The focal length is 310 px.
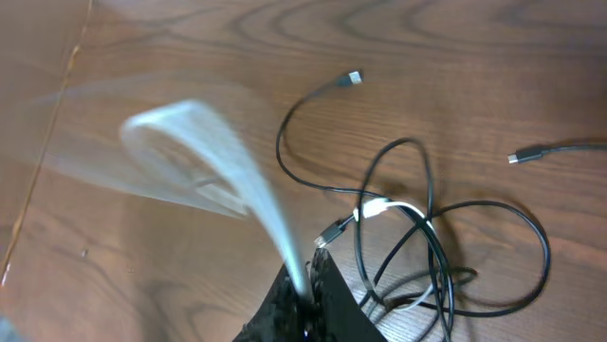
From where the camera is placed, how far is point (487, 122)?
0.324m

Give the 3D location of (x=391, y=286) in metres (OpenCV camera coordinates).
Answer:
(0.100, 0.129, 0.338)

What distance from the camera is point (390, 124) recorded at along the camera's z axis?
1.216 ft

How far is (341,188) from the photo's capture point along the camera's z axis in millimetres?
383

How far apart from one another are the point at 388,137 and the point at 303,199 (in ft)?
0.436

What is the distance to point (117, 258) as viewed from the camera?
1.830 ft

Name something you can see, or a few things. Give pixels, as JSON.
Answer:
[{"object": "black cable", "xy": [436, 248]}]

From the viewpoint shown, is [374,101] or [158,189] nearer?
[374,101]

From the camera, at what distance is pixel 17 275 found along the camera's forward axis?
71.0 centimetres

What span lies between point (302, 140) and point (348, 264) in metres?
0.172

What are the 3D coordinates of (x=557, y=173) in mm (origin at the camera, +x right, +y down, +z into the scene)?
(243, 4, 289)

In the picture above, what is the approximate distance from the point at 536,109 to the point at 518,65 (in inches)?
2.06

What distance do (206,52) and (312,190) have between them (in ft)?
1.081

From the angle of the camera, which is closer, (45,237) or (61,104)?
(45,237)

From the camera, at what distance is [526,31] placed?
0.321 metres

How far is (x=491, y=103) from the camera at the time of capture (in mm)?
325

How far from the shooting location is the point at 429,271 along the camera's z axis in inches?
12.74

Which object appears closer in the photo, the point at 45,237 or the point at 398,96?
the point at 398,96
